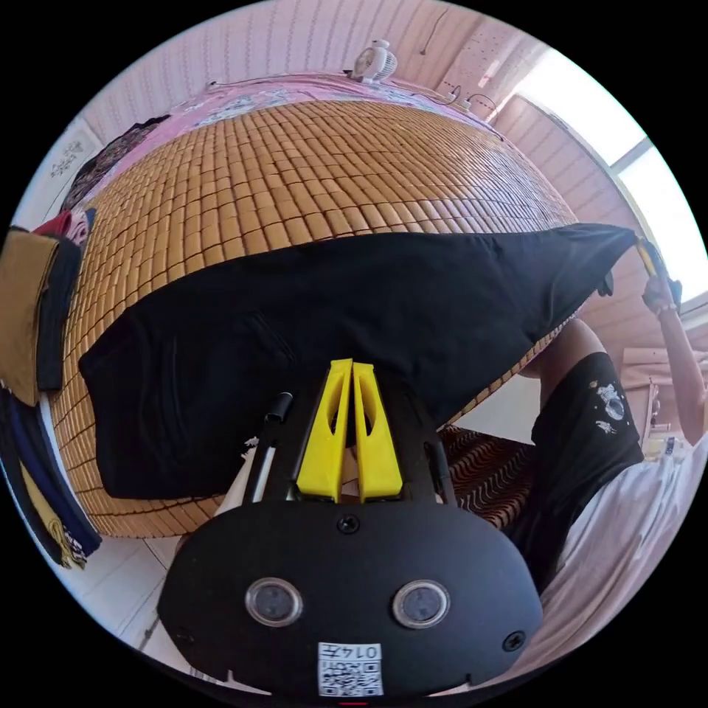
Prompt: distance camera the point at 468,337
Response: It's roughly 0.230 meters from the lens.

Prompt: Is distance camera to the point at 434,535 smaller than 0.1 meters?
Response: yep

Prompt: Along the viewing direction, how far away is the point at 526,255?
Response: Looks like 0.291 meters.

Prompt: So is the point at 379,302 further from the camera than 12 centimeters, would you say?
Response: yep

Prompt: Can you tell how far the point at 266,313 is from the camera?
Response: Maybe 0.191 meters.

